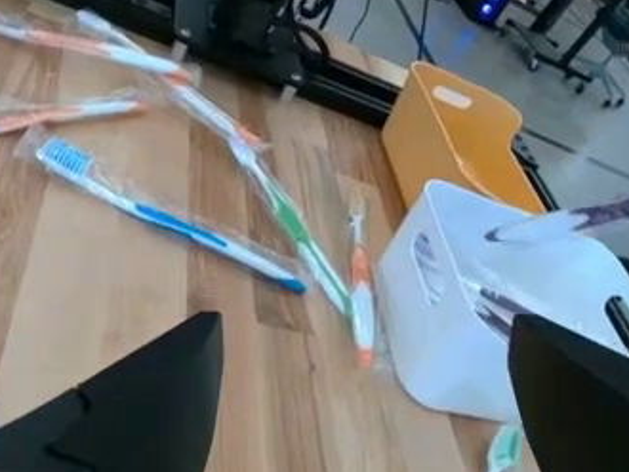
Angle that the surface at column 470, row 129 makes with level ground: 80°
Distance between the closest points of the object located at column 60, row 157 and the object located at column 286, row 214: 39 mm
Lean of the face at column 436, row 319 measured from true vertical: 4°
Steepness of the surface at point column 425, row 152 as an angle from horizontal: 88°
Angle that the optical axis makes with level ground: 36°
